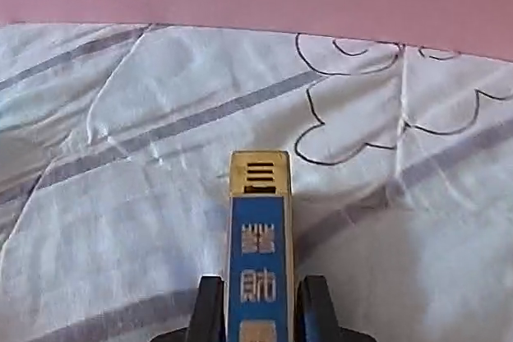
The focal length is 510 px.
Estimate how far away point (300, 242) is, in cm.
13.2
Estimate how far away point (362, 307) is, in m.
0.117
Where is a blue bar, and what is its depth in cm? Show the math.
Location: (260, 310)
Edge pixels: (225, 311), (294, 312)
Span in the image = √((294 - 225)² + (312 - 311)²) = 69 px
Physical span ≈ 1.4 cm
Distance = focal length · physical span / span in the image = 510 · 1.4 / 69 = 10.3 cm
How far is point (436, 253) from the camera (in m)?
0.123
